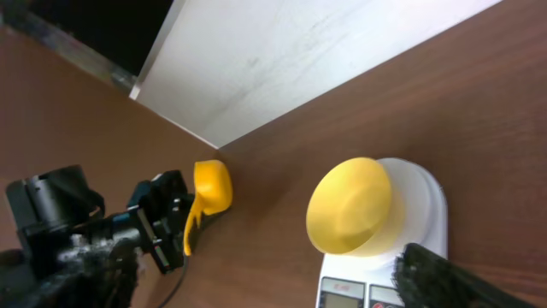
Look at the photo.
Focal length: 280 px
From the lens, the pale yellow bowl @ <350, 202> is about 36.7 cm away.
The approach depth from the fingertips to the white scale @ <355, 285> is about 15.8 cm.
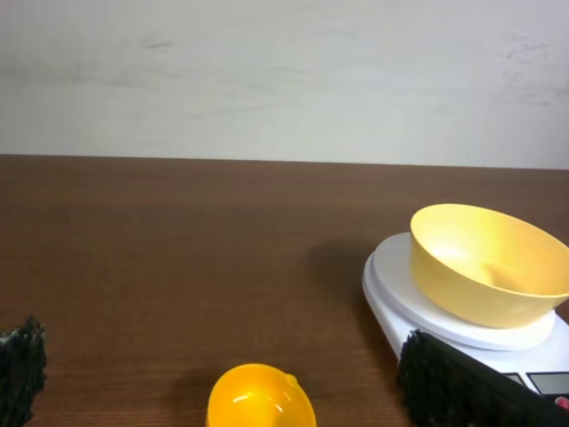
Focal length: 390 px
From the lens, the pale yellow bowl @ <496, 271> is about 33.7 cm away.
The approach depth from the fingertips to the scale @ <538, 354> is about 14.0 cm.
